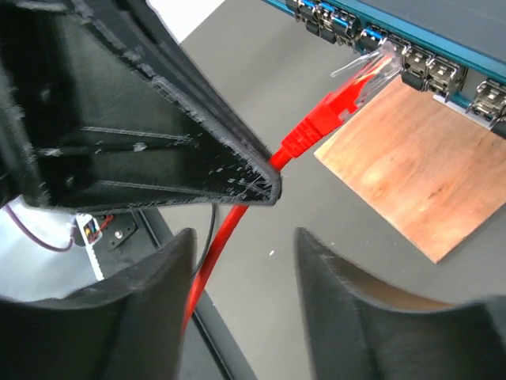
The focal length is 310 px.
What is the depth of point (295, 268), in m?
0.439
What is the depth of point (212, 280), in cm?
48.4
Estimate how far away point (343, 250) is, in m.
0.422
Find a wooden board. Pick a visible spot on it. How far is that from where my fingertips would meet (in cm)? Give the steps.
Where the fingertips would meet: at (245, 234), depth ≈ 14.9 cm
Wooden board: at (425, 166), depth ≈ 40.8 cm
Forward = object depth - fingertip depth = 40.8 - 14.9 = 25.9 cm
Right of the fingertips ≈ 23.3 cm
Down from the fingertips ≈ -5.5 cm
Total distance = √(forward² + right² + down²) = √(25.9² + 23.3² + (-5.5)²) = 35.3 cm
